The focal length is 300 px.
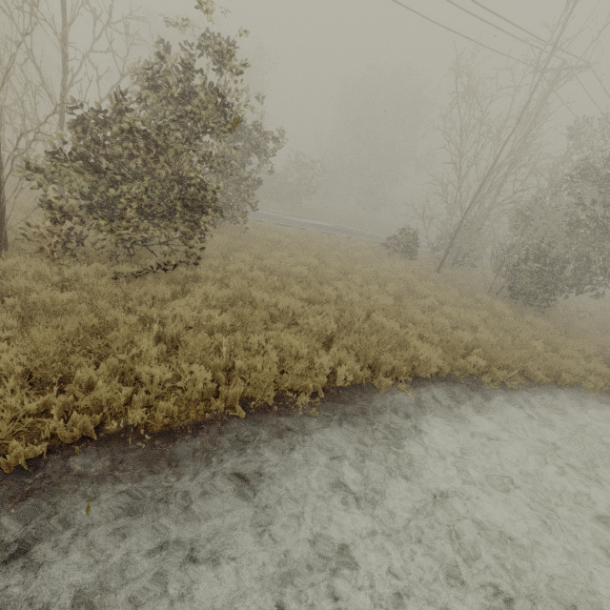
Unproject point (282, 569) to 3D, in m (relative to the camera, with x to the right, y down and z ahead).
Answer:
(-0.22, 2.61, 3.01)

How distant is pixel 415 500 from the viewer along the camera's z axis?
4090 millimetres

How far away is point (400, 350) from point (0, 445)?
22.1 feet

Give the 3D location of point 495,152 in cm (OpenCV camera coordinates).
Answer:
(1021, -816, 1638)

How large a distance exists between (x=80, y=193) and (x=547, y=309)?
19.2 m

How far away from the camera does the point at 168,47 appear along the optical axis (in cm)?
766

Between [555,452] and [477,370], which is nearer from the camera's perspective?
[555,452]

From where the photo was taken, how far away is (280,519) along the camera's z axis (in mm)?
3412

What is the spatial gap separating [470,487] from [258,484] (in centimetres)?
319

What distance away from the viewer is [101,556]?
107 inches

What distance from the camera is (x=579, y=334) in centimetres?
1177

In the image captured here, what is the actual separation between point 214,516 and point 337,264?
10665 mm

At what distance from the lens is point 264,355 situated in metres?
5.71

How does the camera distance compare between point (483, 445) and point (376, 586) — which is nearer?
point (376, 586)

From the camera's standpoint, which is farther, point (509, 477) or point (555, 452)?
point (555, 452)

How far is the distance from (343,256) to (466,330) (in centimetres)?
708

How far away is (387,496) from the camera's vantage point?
404cm

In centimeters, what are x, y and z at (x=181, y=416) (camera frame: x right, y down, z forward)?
(-169, 152, 418)

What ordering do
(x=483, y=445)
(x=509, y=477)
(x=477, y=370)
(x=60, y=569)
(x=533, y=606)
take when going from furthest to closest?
(x=477, y=370) > (x=483, y=445) > (x=509, y=477) > (x=533, y=606) > (x=60, y=569)

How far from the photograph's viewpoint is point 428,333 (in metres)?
8.22

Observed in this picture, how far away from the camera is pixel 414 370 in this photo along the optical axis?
6.96 meters

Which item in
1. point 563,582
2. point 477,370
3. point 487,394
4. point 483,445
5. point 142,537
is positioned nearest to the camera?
point 142,537

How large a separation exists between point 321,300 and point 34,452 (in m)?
7.23
